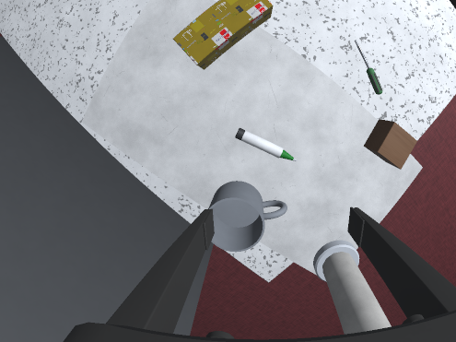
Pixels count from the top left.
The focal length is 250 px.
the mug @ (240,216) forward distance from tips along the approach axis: 28 centimetres
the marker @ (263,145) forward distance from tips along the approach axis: 26 centimetres
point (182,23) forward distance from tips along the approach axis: 27 centimetres
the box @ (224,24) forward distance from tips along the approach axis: 22 centimetres
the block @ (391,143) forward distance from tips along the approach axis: 23 centimetres
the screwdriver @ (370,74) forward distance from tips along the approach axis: 27 centimetres
